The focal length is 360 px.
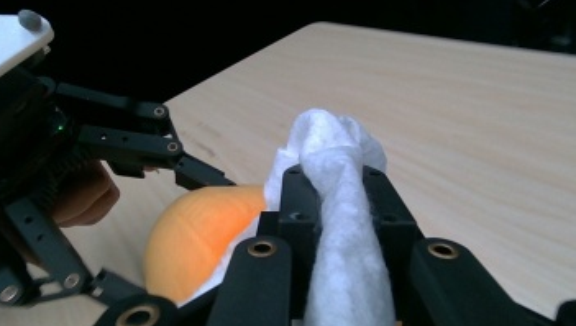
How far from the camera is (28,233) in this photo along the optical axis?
0.157 meters

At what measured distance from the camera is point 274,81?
51.3 cm

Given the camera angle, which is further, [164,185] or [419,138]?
[164,185]

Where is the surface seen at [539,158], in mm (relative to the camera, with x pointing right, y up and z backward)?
(201, 4, -280)

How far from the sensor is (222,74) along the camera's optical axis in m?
0.580

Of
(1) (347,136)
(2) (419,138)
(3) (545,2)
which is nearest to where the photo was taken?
(1) (347,136)

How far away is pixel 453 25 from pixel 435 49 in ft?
4.112

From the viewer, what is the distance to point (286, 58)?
0.565 m

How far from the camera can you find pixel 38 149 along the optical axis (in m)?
0.172

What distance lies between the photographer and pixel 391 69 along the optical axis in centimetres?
45.2

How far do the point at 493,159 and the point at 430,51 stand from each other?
0.226 meters

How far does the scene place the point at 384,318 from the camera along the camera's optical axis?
2.48 inches

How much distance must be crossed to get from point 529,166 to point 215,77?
453mm

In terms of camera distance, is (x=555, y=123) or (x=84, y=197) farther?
(x=555, y=123)

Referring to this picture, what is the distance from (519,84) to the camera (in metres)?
0.362

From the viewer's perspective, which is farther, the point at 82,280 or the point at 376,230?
the point at 82,280

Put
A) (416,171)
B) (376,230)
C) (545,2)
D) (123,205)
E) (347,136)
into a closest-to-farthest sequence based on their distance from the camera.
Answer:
1. (376,230)
2. (347,136)
3. (416,171)
4. (123,205)
5. (545,2)

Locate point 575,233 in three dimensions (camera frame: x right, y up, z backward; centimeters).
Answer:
(18.5, -4.5, -22.4)

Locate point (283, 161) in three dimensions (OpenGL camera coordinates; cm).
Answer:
(-0.2, 0.1, -12.6)

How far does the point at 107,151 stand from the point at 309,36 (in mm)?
499

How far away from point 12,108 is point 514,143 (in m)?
0.346

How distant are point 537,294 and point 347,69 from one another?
35.3cm

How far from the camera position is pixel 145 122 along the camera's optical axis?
0.193 meters
